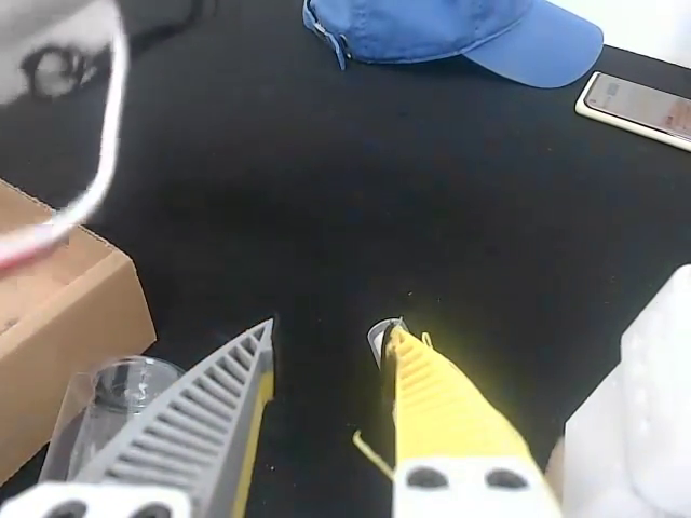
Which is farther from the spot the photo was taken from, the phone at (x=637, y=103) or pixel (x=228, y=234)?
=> the phone at (x=637, y=103)
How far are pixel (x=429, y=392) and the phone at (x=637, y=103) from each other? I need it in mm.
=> 421 millimetres
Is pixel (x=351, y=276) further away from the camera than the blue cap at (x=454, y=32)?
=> no
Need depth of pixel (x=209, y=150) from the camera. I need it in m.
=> 0.344 metres
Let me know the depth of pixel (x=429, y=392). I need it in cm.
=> 10.3 centimetres
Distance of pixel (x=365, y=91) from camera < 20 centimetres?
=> no
